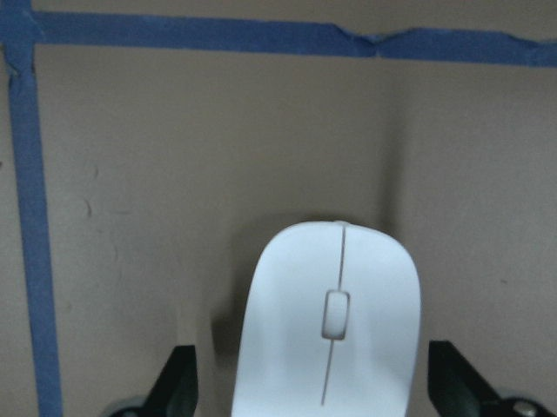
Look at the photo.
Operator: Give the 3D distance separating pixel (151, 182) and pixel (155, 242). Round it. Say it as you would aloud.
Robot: Two centimetres.
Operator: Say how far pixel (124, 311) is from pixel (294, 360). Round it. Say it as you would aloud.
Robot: Seven centimetres.
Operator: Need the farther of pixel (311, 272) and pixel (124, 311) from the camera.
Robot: Pixel (124, 311).
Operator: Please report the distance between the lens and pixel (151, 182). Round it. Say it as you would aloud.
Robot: Fourteen centimetres.
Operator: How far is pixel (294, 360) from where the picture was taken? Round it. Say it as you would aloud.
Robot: Thirteen centimetres.
